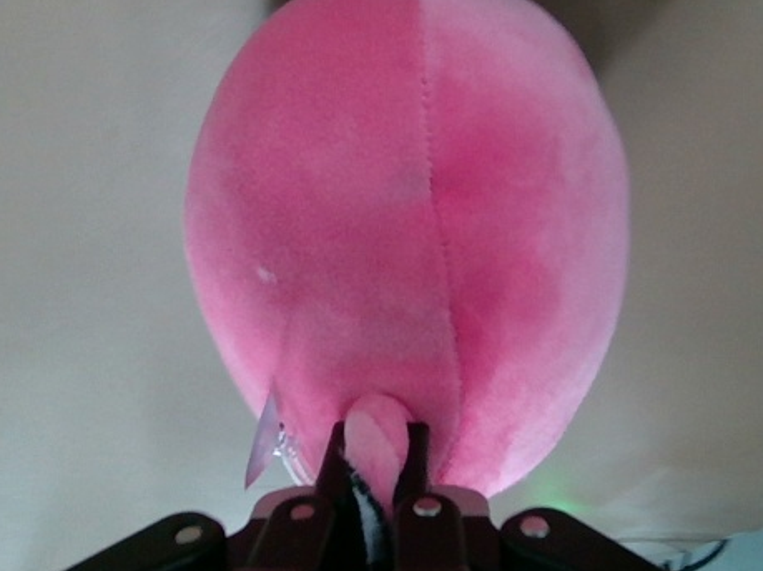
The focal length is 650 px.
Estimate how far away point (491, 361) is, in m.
0.166
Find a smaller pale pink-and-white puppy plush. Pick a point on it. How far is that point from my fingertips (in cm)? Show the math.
Where the fingertips would meet: pixel (380, 455), depth ≈ 16.4 cm
Smaller pale pink-and-white puppy plush: pixel (409, 190), depth ≈ 16.5 cm
Ahead = object depth - fingertip depth = 16.5 - 16.4 = 0.1 cm
Right of the fingertips ≈ 0.7 cm
Down from the fingertips ≈ -6.8 cm
Distance = √(ahead² + right² + down²) = √(0.1² + 0.7² + (-6.8)²) = 6.8 cm
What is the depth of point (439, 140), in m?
0.165
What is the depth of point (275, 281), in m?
0.173
